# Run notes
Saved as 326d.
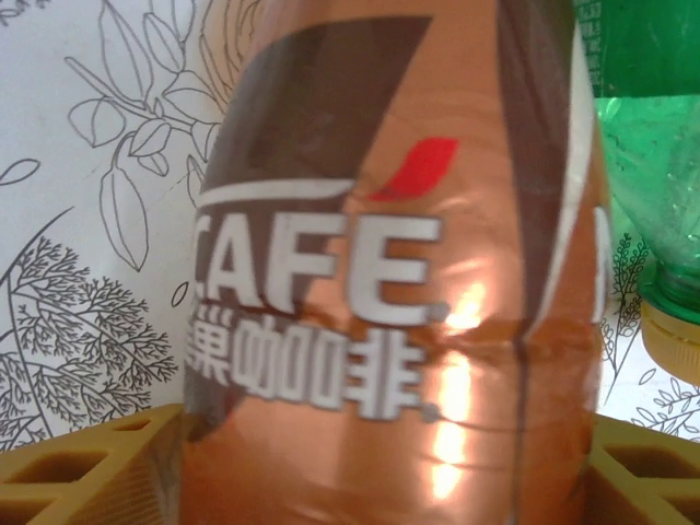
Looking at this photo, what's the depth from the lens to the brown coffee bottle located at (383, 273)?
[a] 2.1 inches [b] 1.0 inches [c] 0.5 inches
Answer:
a
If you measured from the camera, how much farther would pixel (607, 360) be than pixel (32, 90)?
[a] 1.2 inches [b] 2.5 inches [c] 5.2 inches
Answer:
a
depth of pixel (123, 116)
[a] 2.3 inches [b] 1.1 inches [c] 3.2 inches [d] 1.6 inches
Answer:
c
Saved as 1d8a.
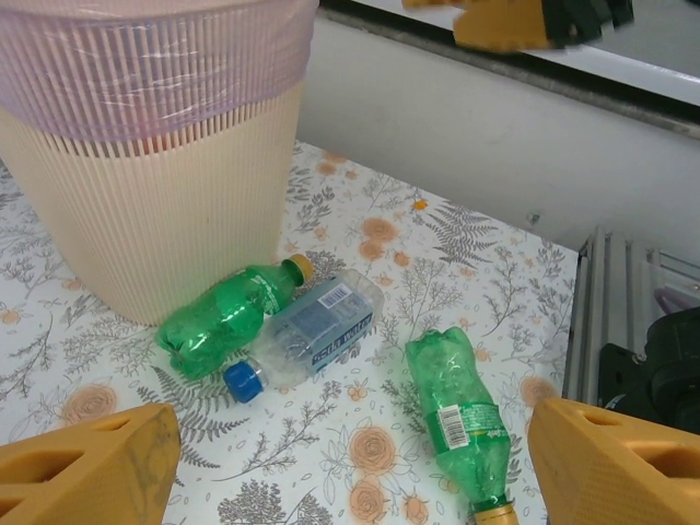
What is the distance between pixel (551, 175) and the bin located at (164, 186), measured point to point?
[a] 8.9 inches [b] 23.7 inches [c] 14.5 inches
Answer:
b
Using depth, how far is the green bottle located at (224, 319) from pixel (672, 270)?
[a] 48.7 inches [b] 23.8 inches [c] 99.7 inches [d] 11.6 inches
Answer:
b
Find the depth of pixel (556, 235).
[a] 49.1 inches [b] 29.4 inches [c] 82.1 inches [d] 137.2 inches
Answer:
b
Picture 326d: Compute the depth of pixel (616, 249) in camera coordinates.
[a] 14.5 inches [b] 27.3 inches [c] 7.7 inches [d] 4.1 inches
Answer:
d
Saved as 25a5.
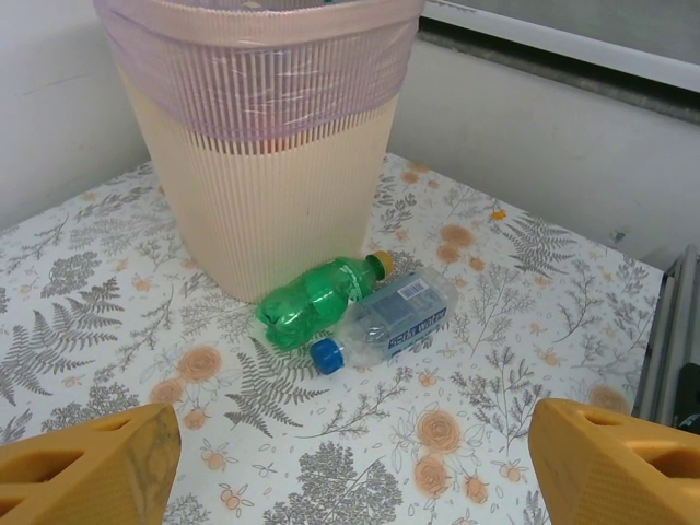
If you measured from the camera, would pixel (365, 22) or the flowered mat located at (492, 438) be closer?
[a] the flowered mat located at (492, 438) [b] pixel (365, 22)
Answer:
b
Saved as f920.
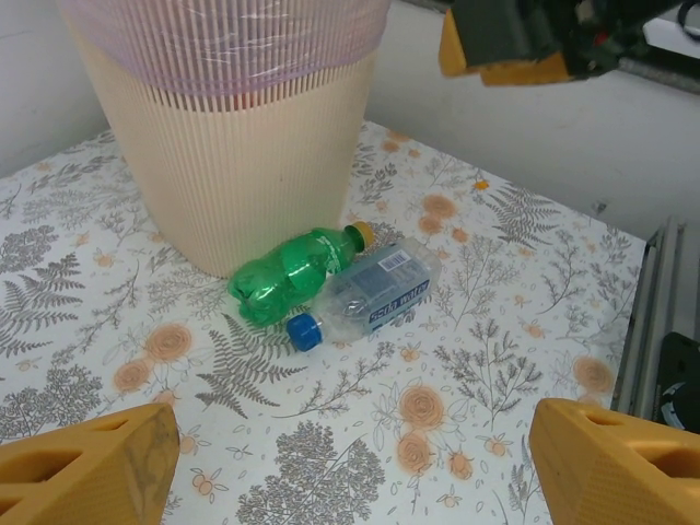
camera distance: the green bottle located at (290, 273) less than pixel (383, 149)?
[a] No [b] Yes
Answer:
b
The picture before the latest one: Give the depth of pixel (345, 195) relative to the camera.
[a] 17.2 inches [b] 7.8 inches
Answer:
a
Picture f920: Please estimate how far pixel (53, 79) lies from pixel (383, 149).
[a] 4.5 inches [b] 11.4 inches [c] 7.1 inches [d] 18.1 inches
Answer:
d
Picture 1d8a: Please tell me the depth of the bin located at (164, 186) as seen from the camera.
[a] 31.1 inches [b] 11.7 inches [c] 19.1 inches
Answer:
b
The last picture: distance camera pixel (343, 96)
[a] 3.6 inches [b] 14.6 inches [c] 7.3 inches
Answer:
b
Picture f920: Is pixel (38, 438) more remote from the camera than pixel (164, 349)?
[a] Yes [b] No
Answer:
b
